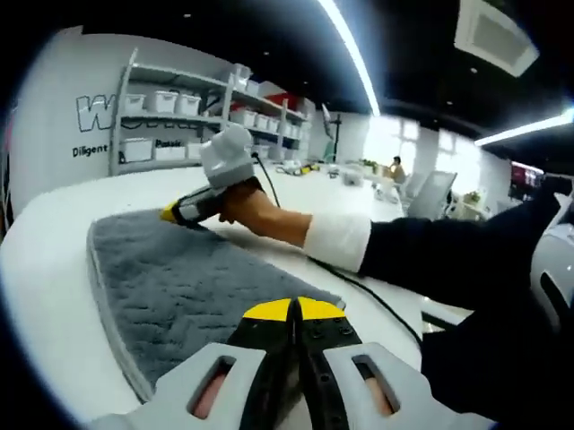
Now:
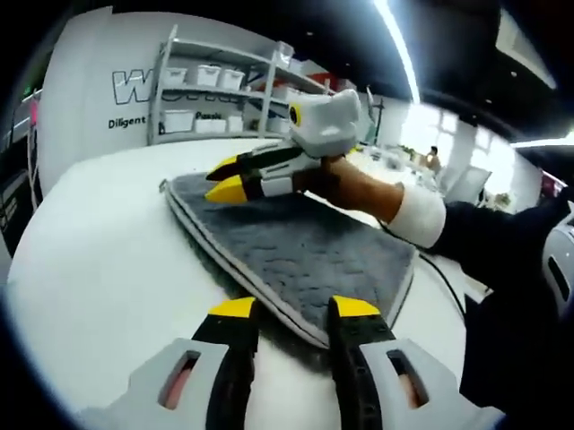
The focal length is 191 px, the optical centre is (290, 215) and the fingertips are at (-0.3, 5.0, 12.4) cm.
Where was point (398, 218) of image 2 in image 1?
[310, 243]
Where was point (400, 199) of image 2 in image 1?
[307, 224]
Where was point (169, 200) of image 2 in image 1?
[88, 244]
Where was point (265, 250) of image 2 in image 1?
[138, 309]
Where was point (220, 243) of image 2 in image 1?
[106, 298]
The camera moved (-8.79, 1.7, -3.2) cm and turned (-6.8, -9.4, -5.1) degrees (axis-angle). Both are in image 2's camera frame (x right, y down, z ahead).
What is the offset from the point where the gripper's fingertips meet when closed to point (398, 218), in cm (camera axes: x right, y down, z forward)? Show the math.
Match in image 1: (310, 243)
Lens distortion: too large to triangulate
Depth by eye ≈ 24.0 cm
Right of the camera ≈ 15.4 cm
Down from the camera ≈ 0.4 cm
From the fingertips = (right, down, depth) - fingertips = (15.4, 0.4, 24.0) - (-0.3, 5.0, 12.4) = (15.7, -4.6, 11.6) cm
Between the fingers? no
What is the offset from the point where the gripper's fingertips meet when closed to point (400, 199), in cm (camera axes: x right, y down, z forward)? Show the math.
Match in image 1: (307, 224)
Lens distortion: too large to triangulate
Depth by eye ≈ 23.7 cm
Right of the camera ≈ 15.5 cm
Down from the camera ≈ -2.2 cm
From the fingertips = (right, down, depth) - fingertips = (15.5, -2.2, 23.7) - (-0.3, 5.0, 12.4) = (15.8, -7.2, 11.3) cm
Between the fingers? no
